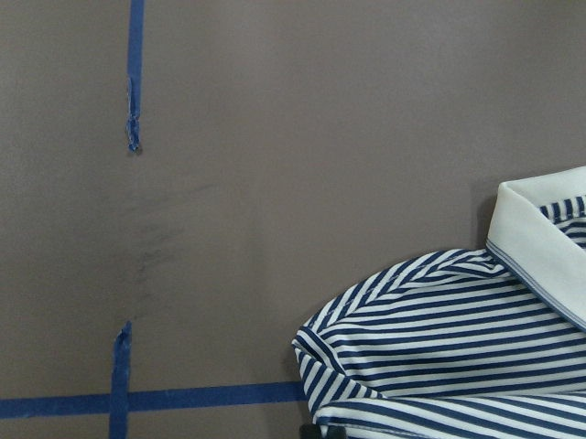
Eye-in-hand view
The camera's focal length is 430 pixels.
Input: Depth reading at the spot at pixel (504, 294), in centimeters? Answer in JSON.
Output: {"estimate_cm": 23.8}
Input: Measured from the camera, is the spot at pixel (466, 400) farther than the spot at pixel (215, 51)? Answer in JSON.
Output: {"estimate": false}
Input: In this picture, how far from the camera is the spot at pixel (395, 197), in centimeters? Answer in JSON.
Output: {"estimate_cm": 25.7}
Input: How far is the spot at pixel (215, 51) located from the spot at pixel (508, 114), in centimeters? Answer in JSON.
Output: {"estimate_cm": 19.6}
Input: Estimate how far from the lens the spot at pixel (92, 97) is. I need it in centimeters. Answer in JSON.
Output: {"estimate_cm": 28.0}
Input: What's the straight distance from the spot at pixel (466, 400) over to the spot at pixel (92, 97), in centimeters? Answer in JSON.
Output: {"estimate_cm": 28.3}
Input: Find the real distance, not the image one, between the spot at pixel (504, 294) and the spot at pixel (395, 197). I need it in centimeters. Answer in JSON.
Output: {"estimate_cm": 8.1}
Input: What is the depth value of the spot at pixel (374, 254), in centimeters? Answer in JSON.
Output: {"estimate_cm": 24.8}
